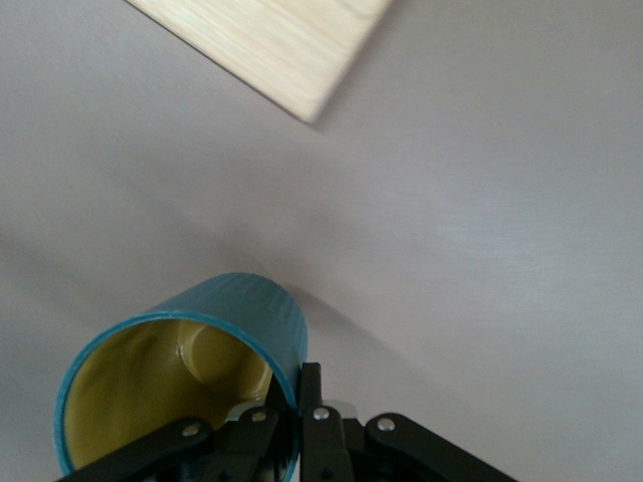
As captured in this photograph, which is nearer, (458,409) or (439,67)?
(439,67)

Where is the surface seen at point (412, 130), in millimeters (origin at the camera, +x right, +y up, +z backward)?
(52, 67, -229)

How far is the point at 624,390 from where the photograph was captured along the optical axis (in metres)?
0.24

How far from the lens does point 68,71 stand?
236mm

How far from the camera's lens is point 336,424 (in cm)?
11.2

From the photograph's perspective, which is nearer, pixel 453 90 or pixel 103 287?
pixel 453 90

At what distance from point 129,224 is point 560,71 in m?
0.28

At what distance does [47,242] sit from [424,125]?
0.823 feet

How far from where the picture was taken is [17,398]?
0.27 metres

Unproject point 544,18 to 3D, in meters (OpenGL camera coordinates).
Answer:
(0.124, 0.126, -0.217)

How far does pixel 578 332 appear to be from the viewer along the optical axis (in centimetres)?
23.9

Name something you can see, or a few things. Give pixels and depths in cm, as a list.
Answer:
- dark teal cup [216, 321]: 12.5 cm

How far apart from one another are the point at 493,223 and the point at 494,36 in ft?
0.35

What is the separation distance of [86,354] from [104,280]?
0.14m

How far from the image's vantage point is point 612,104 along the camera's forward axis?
0.22m

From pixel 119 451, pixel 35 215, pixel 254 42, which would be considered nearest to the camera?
pixel 119 451

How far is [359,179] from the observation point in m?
0.23

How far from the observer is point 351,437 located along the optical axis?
11.3cm
